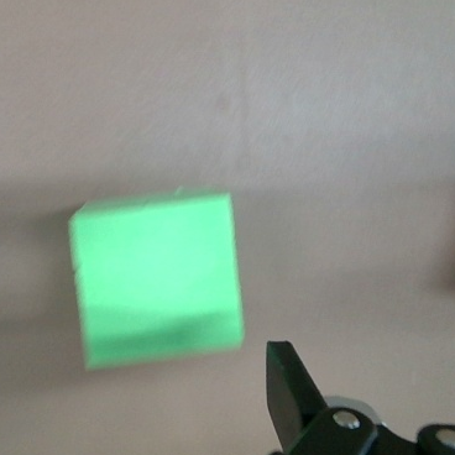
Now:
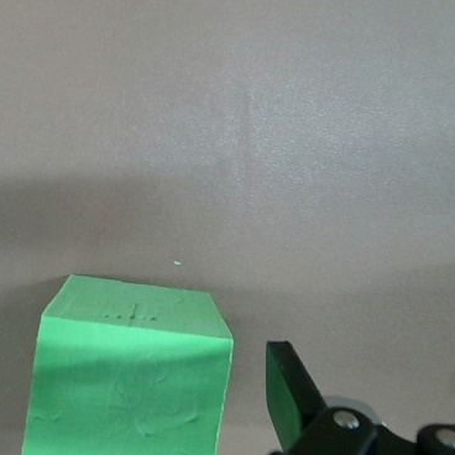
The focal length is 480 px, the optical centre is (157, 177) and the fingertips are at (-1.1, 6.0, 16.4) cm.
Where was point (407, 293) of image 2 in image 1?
[382, 205]
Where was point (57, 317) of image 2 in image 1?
[83, 218]
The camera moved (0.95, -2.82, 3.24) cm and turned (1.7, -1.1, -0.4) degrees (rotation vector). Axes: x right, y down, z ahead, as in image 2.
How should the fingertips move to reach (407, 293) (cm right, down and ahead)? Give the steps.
Match in image 1: (382, 205)
Lens distortion: small
Without the rotation = (382, 205) rotated by (-1.7, 1.1, 0.4) degrees = (394, 221)
Parallax in y = 221 - 293 = -72 px
Pixels from centre = 221 - 177 = 44 px
Depth = (focal length * move down - pixels from centre * move ahead) / parallax = (480 * (-2.82) - 44 * 3.24) / (-72) = (-1353.6 - 142.56) / (-72) = -1496.16 / (-72) = 20.8 cm
Right of the camera ~ 11.0 cm
Down from the camera ~ 5.1 cm
From the fingertips = (right, down, depth) - fingertips = (11.0, 5.1, 20.8) - (-1.1, 6.0, 16.4) = (12.1, -0.9, 4.4) cm
Is that point where the fingertips would close? no
